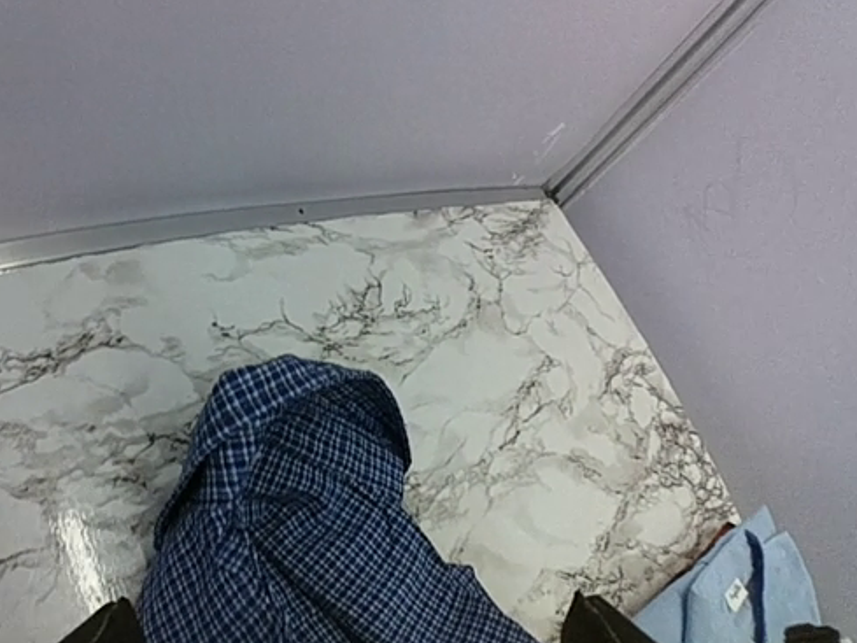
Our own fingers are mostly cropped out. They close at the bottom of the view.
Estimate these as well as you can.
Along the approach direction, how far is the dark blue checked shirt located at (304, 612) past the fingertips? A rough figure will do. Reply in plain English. It's 15 cm.
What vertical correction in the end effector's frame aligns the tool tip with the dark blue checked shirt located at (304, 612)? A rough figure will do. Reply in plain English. Move 18 cm down.
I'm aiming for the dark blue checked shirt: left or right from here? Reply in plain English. Should be left.
